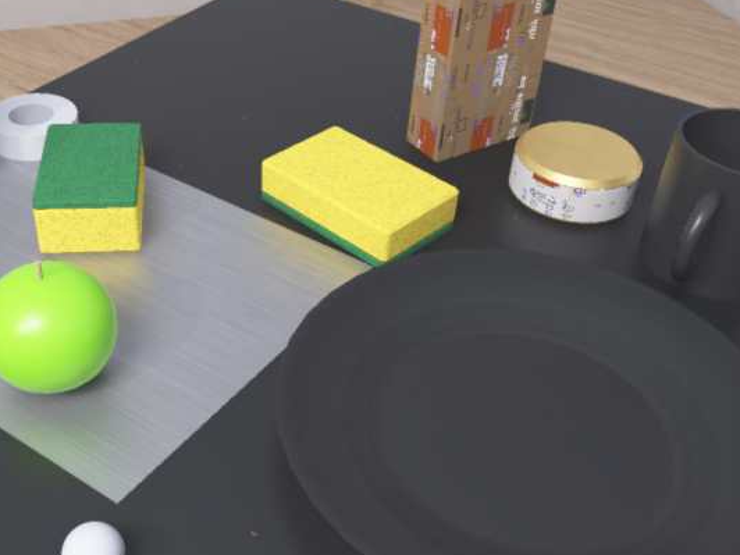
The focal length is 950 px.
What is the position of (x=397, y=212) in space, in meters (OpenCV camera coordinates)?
(0.017, -0.040, 0.589)

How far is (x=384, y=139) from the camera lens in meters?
0.718

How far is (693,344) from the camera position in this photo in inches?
20.90

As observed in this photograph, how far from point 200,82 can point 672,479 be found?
48.4 centimetres

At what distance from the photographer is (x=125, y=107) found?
2.384ft

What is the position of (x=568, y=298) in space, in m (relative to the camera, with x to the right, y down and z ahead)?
(0.115, 0.012, 0.561)

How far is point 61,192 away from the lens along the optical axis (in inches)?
22.05

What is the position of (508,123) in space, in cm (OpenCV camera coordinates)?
(10.3, -11.5, 72.0)

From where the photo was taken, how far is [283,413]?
45.6 cm

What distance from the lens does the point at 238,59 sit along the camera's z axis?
807 mm

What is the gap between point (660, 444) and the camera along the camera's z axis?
0.490m

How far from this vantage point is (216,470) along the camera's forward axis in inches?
17.93

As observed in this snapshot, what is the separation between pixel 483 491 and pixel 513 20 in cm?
34.9

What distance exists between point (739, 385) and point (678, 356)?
0.116 feet

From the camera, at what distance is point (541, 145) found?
658mm
